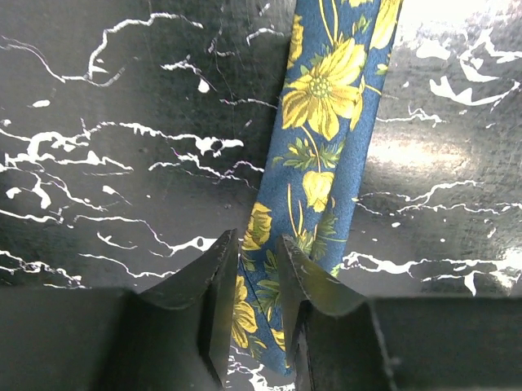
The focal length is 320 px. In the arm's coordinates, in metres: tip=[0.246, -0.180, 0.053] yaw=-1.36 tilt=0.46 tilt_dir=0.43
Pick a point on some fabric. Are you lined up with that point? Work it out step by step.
Fabric: at (341, 42)
Spot straight below the gripper: (259, 233)
Error right in the image ≈ 0.032 m
Error up in the image ≈ 0.084 m
Image right, in the arm's axes = (cos(yaw), sin(yaw)) = (cos(-1.36), sin(-1.36)) = (0.209, -0.978)
Image up, in the arm's axes = (-sin(yaw), cos(yaw)) = (0.978, 0.209)
Move = error right · image right + error up · image up = 0.032 · (0.209, -0.978) + 0.084 · (0.978, 0.209) = (0.089, -0.014) m
Goal = tip + move = (0.246, -0.180) + (0.089, -0.014) = (0.335, -0.194) m
Distance to move = √(0.089² + (-0.014)²) = 0.090 m
Lined up (within 0.02 m)? 0.090 ≥ 0.02, so no
